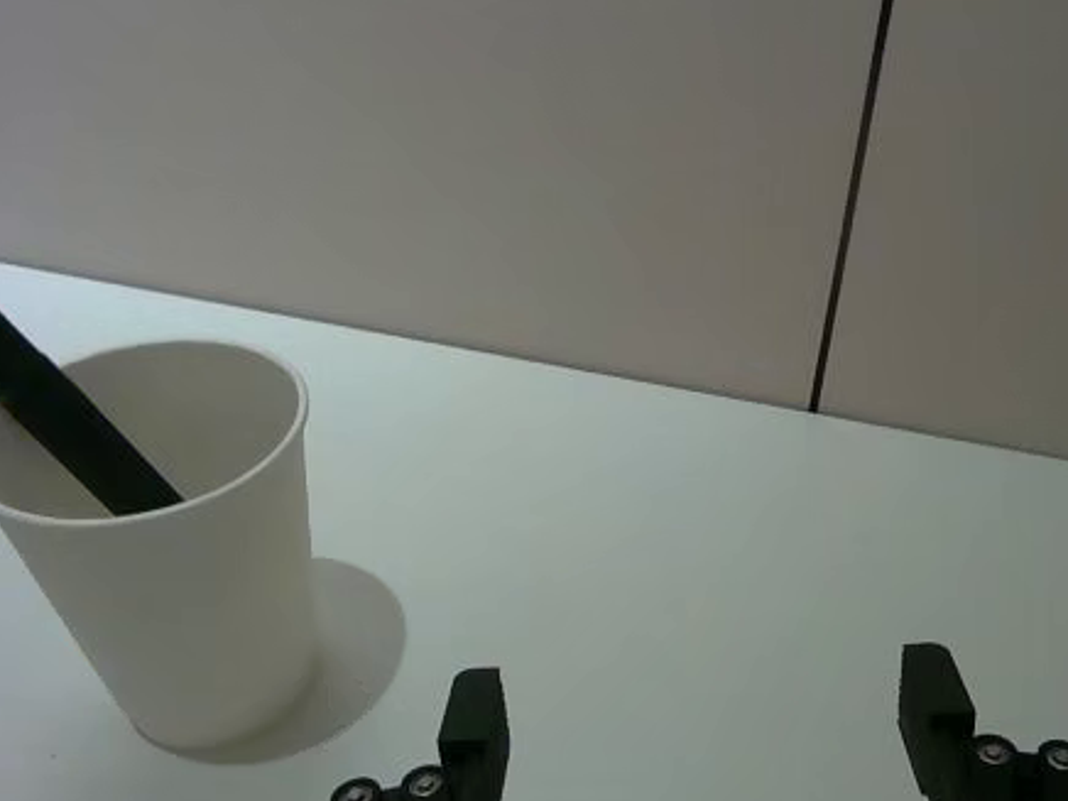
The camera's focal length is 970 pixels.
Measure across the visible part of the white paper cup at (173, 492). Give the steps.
True size ≈ 12.8 cm
Endpoints: (80, 361), (308, 679)
Size in the image = sqrt((308 - 80)^2 + (679 - 361)^2) = 391 px
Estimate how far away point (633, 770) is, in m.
0.326
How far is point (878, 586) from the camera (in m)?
0.401
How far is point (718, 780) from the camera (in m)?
0.325
